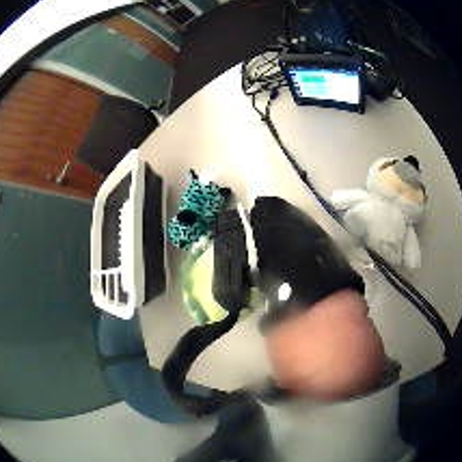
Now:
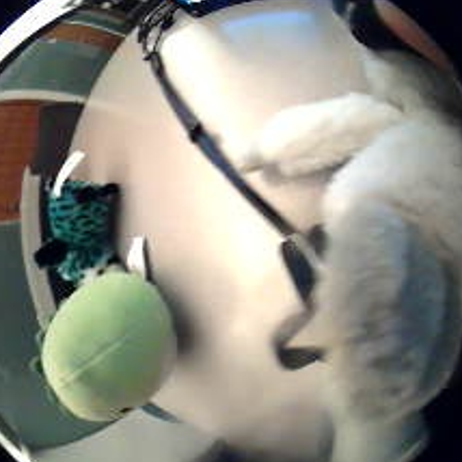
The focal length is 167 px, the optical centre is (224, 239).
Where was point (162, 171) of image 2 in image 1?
[274, 191]
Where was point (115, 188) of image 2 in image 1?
[229, 190]
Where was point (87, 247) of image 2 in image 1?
[206, 223]
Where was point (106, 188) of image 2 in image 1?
[224, 190]
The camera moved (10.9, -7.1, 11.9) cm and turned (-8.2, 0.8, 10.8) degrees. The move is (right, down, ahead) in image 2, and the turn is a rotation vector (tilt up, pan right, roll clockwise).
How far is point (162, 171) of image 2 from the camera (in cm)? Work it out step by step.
In image 1: (274, 191)
Lens distortion: too large to triangulate
Estimated depth ~ 12.8 cm
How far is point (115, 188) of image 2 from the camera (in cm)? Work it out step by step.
In image 1: (229, 190)
Lens distortion: too large to triangulate
Estimated depth ~ 16.7 cm
